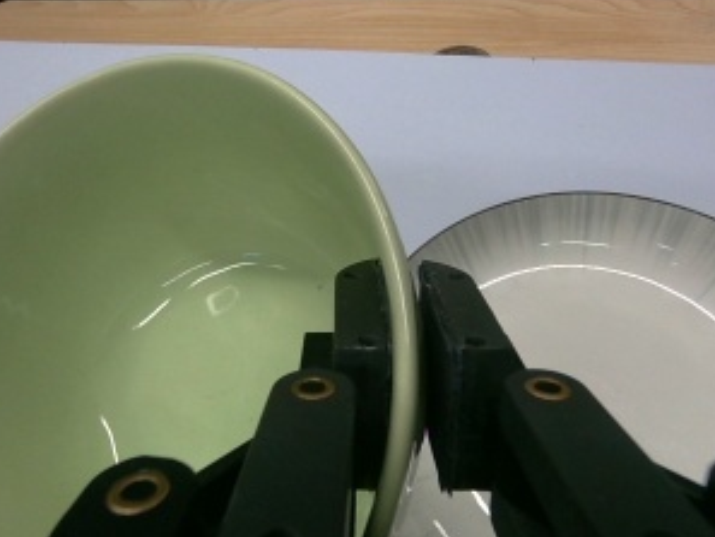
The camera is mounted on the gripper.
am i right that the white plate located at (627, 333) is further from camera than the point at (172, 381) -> Yes.
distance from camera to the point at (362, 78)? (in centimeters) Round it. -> 34 cm.
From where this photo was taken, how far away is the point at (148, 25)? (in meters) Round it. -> 0.47 m.
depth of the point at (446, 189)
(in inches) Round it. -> 11 in.
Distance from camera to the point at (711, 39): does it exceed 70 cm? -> No.
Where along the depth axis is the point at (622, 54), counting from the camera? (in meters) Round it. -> 0.33 m.
